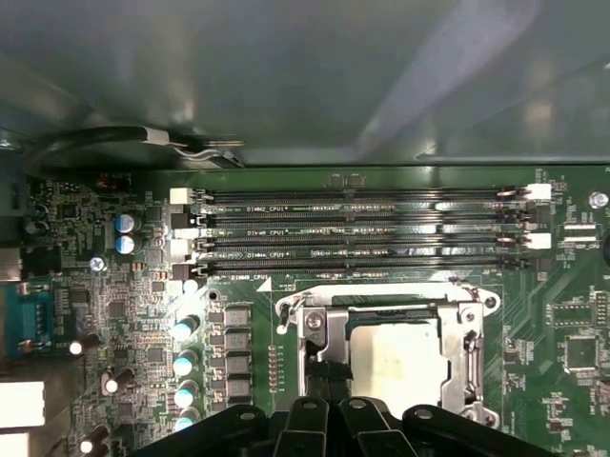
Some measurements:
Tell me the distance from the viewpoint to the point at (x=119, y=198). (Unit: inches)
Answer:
6.6
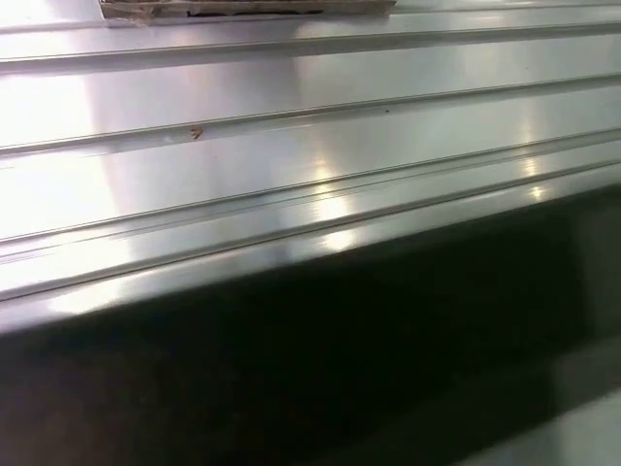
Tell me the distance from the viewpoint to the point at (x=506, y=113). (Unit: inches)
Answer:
10.2
